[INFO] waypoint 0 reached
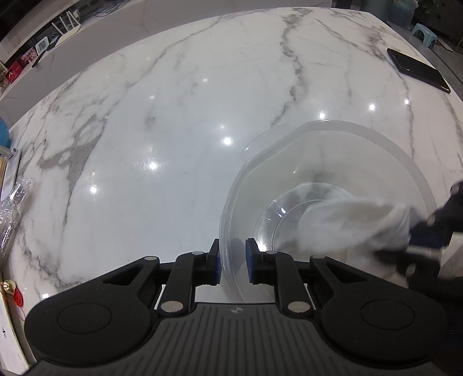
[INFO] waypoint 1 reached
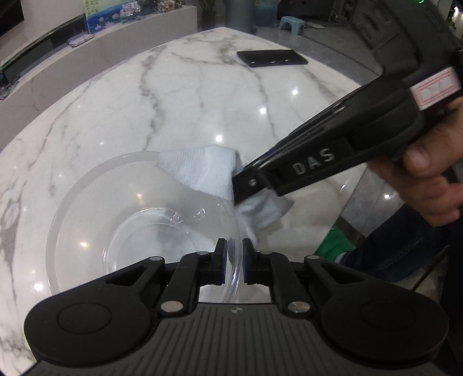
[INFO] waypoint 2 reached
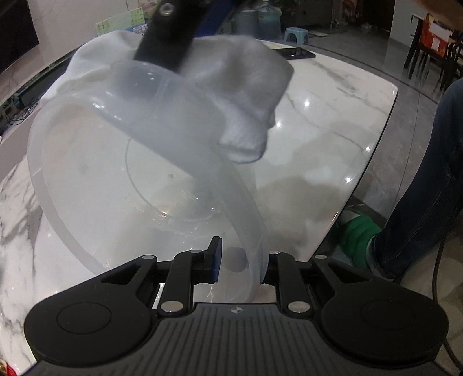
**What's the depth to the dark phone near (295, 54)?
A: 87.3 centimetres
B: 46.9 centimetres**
B

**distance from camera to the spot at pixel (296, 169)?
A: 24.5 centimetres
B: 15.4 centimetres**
A

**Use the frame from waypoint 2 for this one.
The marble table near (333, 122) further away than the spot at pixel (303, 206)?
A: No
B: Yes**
B

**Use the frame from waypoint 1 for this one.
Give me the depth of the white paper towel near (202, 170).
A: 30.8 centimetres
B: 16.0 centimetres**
B

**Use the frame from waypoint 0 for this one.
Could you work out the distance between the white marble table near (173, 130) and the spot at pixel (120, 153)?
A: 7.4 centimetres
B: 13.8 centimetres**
A

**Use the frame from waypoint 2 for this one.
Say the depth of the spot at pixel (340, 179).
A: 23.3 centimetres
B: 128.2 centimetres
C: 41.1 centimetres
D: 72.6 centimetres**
A

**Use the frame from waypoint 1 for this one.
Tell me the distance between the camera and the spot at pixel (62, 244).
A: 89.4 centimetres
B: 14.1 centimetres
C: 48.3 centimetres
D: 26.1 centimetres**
B

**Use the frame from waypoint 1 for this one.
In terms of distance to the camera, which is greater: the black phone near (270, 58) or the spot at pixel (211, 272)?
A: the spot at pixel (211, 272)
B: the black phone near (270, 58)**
B

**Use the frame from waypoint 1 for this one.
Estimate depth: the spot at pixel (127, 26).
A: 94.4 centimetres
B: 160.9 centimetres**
A

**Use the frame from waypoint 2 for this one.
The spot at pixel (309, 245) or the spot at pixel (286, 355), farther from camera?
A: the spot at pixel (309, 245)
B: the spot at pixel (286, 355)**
A

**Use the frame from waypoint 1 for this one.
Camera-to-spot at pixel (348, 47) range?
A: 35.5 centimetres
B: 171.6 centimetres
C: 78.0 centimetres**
B

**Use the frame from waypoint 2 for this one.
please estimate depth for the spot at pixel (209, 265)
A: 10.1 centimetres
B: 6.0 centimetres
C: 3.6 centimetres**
A

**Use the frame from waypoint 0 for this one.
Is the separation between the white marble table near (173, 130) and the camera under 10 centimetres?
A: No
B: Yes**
A

